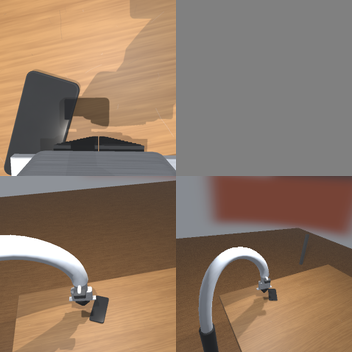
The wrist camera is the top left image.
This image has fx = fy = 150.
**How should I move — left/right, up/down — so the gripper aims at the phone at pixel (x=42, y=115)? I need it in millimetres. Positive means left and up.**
(+72, +20)

